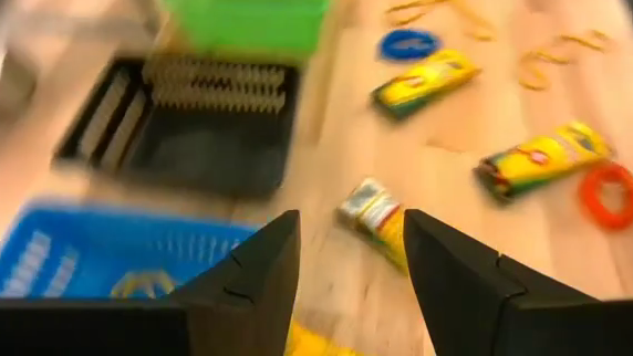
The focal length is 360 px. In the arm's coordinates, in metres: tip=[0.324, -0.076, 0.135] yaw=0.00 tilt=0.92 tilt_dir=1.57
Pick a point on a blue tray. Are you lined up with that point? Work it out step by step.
Blue tray: at (74, 245)
Spot straight below the gripper: (338, 312)
Error right in the image ≈ -0.177 m
Error up in the image ≈ 0.038 m
Image right, in the arm's axes = (cos(yaw), sin(yaw)) = (cos(0.00), sin(0.00)) = (1.000, 0.000)
Image up, in the arm's axes = (-sin(yaw), cos(yaw)) = (0.000, 1.000)
Move = error right * image right + error up * image up = -0.177 * (1.000, 0.000) + 0.038 * (0.000, 1.000) = (-0.177, 0.038) m
New position = tip + move = (0.324, -0.076) + (-0.177, 0.038) = (0.147, -0.038) m
Distance to move = sqrt((-0.177)^2 + 0.038^2) = 0.181 m
Lined up (within 0.02 m)? 0.181 >= 0.02, so no
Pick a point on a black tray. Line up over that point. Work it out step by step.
Black tray: at (183, 124)
Spot straight below the gripper: (338, 312)
Error right in the image ≈ -0.132 m
Error up in the image ≈ 0.153 m
Image right, in the arm's axes = (cos(yaw), sin(yaw)) = (cos(0.00), sin(0.00)) = (1.000, 0.000)
Image up, in the arm's axes = (-sin(yaw), cos(yaw)) = (0.000, 1.000)
Move = error right * image right + error up * image up = -0.132 * (1.000, 0.000) + 0.153 * (0.000, 1.000) = (-0.132, 0.153) m
New position = tip + move = (0.324, -0.076) + (-0.132, 0.153) = (0.192, 0.077) m
Distance to move = sqrt((-0.132)^2 + 0.153^2) = 0.202 m
Lined up already (within 0.02 m)? 0.202 >= 0.02, so no
